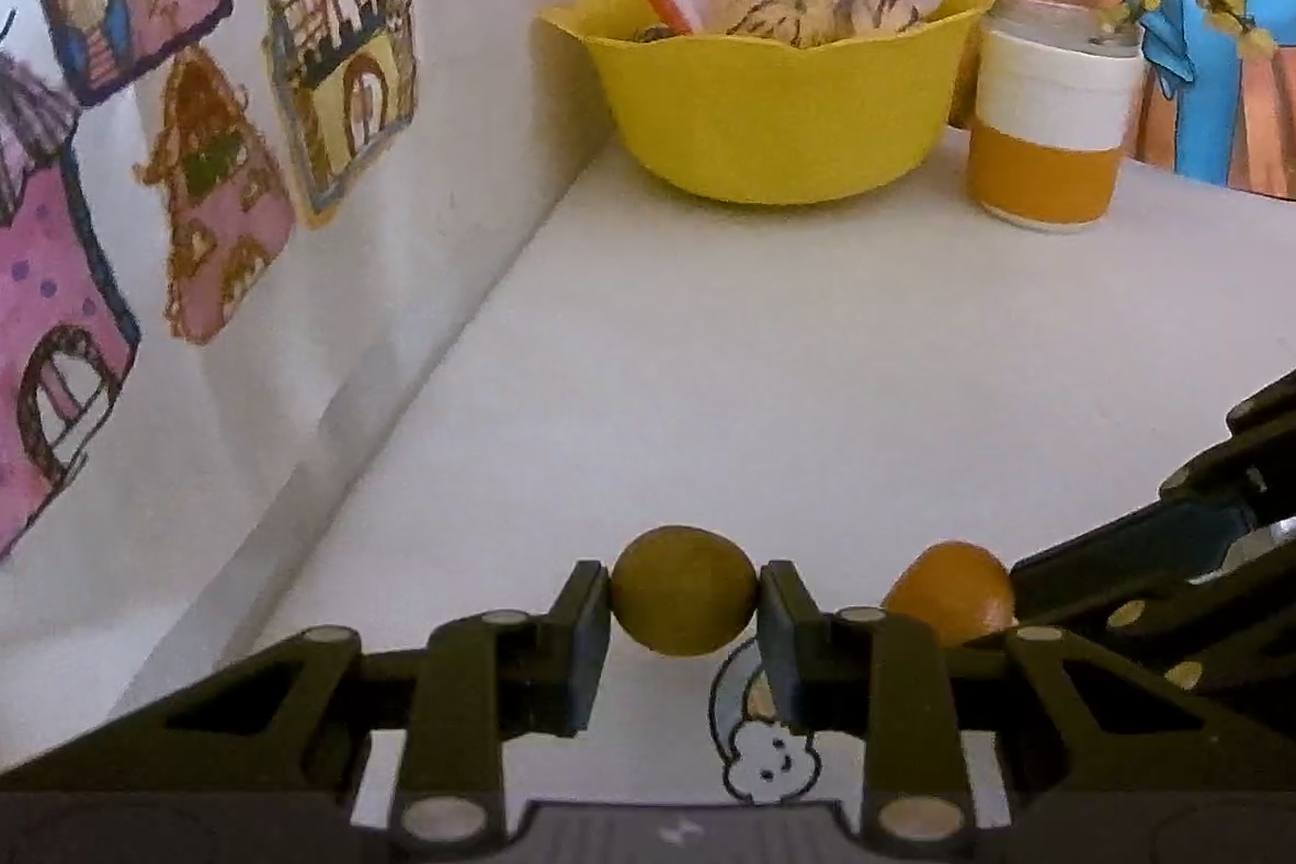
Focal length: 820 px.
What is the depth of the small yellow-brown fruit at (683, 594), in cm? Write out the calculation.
True size ≈ 2.5 cm
Opposite edges: (683, 526), (683, 656)
Size in the image = 656 - 526 = 130 px
Depth = focal length × true size / size in the image = 820 × 2.5 / 130 = 15.8 cm
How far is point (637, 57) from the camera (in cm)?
31.3
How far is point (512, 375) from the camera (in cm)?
28.0
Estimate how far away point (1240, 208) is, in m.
0.406
